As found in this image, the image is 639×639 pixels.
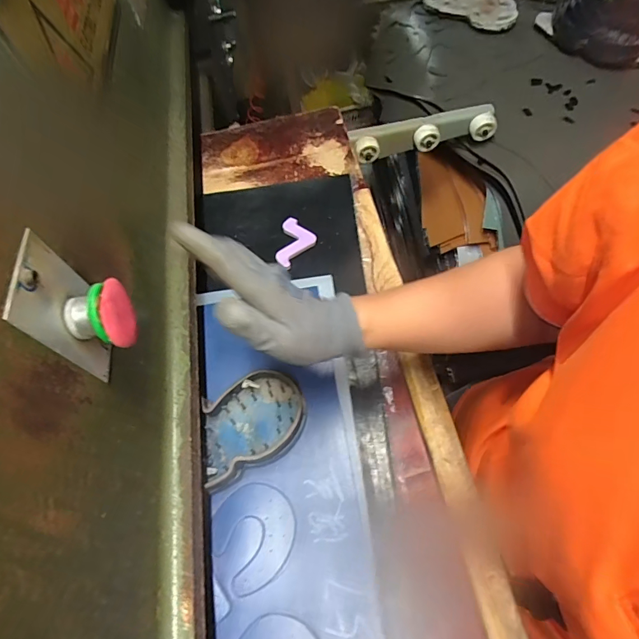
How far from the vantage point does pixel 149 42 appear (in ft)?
1.78

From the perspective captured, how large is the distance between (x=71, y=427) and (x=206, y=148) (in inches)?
23.11

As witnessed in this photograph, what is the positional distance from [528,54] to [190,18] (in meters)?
0.69

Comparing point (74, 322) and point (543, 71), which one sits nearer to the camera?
point (74, 322)

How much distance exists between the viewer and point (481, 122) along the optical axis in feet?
2.38

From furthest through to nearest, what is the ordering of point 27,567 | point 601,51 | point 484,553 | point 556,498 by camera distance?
point 601,51, point 484,553, point 556,498, point 27,567

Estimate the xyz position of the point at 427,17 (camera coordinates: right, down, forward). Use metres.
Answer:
(0.261, -0.735, 0.983)

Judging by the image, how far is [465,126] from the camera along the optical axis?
0.74m

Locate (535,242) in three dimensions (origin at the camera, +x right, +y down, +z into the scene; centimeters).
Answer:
(14.5, -5.2, 27.2)

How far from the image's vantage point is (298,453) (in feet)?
1.33

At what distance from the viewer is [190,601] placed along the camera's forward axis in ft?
0.96

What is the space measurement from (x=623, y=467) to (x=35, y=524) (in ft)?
0.92

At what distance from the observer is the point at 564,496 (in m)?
0.21

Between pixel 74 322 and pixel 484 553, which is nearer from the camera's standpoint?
pixel 74 322

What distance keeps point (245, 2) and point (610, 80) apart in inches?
43.45

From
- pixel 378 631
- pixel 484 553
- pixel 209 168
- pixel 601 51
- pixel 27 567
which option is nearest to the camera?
pixel 27 567

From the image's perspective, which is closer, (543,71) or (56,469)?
(56,469)

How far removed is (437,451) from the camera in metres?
0.41

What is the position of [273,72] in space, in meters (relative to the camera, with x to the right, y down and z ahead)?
(-0.177, -0.951, 1.551)

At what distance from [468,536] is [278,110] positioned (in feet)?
5.81

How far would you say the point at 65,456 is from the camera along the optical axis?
0.732 feet

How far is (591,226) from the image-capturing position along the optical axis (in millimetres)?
222

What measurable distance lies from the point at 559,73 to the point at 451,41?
0.836 feet
